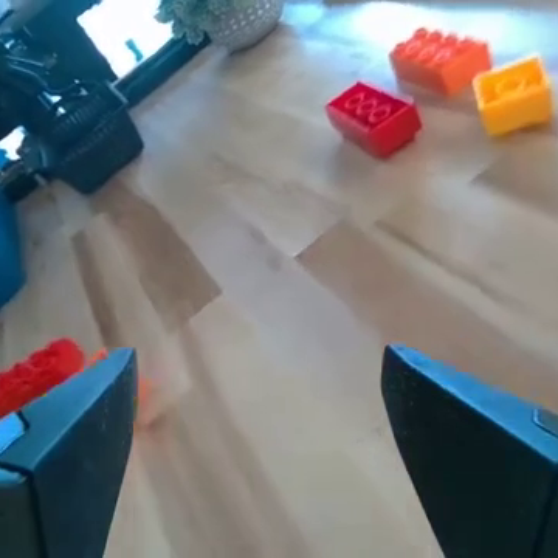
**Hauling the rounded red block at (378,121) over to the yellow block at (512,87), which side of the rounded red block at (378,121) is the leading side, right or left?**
Right

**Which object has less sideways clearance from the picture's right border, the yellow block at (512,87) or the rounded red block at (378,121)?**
The yellow block

